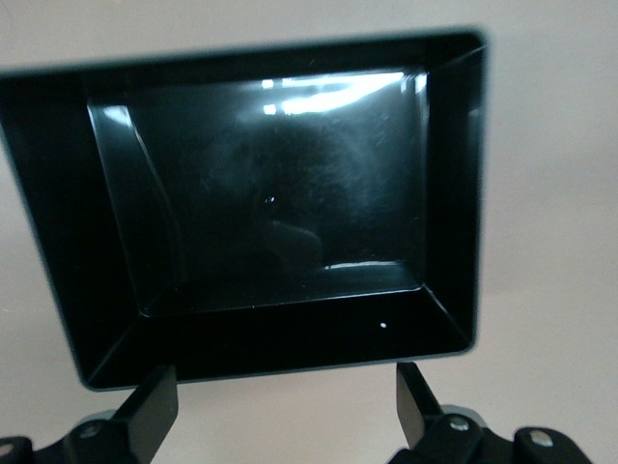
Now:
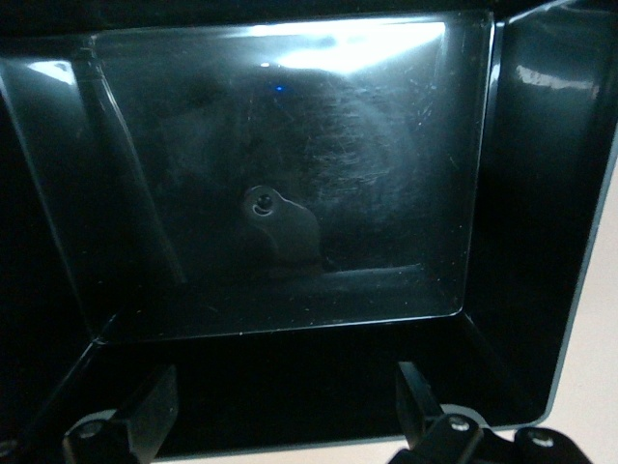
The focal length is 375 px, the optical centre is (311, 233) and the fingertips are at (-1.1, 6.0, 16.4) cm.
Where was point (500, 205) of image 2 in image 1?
[439, 197]
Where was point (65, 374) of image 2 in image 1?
[120, 336]
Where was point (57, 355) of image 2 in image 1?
[117, 319]
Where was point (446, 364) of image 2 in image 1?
[410, 320]
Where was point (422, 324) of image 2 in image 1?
[394, 296]
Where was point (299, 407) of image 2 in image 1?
[298, 348]
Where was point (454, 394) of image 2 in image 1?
[416, 338]
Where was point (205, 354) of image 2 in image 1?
[226, 320]
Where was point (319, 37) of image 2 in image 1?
[304, 87]
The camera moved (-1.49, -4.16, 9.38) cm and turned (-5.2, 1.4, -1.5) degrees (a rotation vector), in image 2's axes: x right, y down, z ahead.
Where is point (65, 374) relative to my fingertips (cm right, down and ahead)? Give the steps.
Match in image 1: (120, 336)
Lens distortion: small
Corrected for the turn = (120, 336) rotated by (5.2, -1.4, 1.5) degrees = (110, 296)
Shift in y = 296 − 374 = -78 px
Pixels from centre = 296 − 233 = 63 px
Depth = (focal length × move down − pixels from centre × move ahead) ÷ shift = (375 × (-4.16) − 63 × 9.38) ÷ (-78) = (-1560 − 590.94) ÷ (-78) = -2150.94 ÷ (-78) = 27.6 cm
Right of the camera ≈ -18.4 cm
Down from the camera ≈ 10.5 cm
Offset = (right, down, depth) − fingertips = (-18.4, 10.5, 27.6) − (-1.1, 6.0, 16.4) = (-17.3, 4.5, 11.2) cm
Is that point where the fingertips would close? no
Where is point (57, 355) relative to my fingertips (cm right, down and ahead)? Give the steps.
Match in image 1: (117, 319)
Lens distortion: small
Corrected for the turn = (117, 319) rotated by (5.2, -1.4, 1.5) degrees = (107, 280)
Shift in y = 280 − 355 = -75 px
Pixels from centre = 280 − 233 = 47 px
Depth = (focal length × move down − pixels from centre × move ahead) ÷ shift = (375 × (-4.16) − 47 × 9.38) ÷ (-75) = (-1560 − 440.86) ÷ (-75) = -2000.86 ÷ (-75) = 26.7 cm
Right of the camera ≈ -18.3 cm
Down from the camera ≈ 8.8 cm
Offset = (right, down, depth) − fingertips = (-18.3, 8.8, 26.7) − (-1.1, 6.0, 16.4) = (-17.2, 2.8, 10.3) cm
Is that point where the fingertips would close? no
